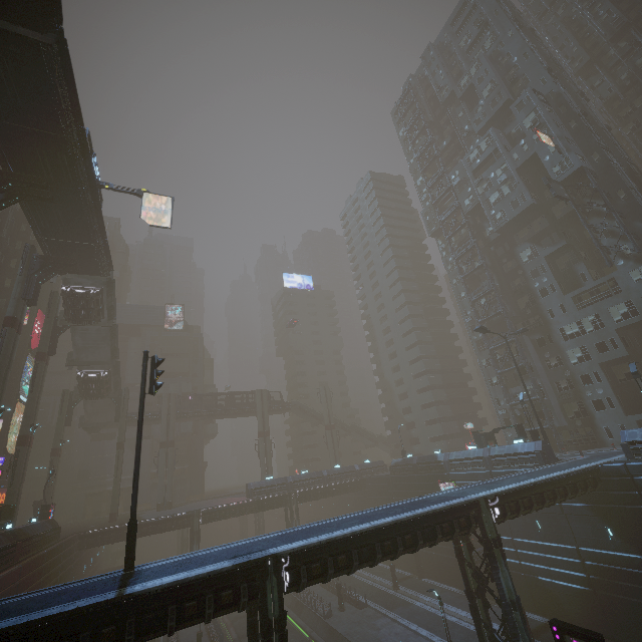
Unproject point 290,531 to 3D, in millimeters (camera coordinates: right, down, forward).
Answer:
(-1669, 11467, 17516)

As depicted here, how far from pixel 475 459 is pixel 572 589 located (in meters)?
11.9

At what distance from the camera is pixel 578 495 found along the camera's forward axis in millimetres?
23641

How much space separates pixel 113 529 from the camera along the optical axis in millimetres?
38156

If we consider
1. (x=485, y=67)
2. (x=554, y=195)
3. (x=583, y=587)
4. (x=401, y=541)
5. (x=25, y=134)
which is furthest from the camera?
(x=485, y=67)

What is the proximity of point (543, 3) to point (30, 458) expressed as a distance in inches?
5674

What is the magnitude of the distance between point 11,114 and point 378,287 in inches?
2596

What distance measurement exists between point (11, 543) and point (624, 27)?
104635mm

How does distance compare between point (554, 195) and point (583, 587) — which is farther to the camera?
point (554, 195)

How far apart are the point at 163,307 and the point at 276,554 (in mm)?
76865

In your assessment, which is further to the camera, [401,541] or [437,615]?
[437,615]

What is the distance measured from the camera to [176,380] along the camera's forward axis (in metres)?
68.2

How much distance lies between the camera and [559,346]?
41.2m

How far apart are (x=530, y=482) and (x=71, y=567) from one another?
150 feet

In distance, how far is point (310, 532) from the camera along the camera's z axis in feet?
53.9

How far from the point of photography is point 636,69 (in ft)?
180

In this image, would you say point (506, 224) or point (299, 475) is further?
point (299, 475)

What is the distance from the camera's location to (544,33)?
221 feet

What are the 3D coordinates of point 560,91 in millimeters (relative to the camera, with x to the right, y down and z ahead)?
(31676, -30348, 42500)

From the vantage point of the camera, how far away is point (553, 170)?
40.0 meters

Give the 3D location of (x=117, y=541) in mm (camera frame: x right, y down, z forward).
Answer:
(-24383, 26430, 38531)

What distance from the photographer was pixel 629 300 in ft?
115

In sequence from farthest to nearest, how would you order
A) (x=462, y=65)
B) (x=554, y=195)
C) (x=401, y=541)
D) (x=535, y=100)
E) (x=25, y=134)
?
1. (x=462, y=65)
2. (x=535, y=100)
3. (x=554, y=195)
4. (x=25, y=134)
5. (x=401, y=541)
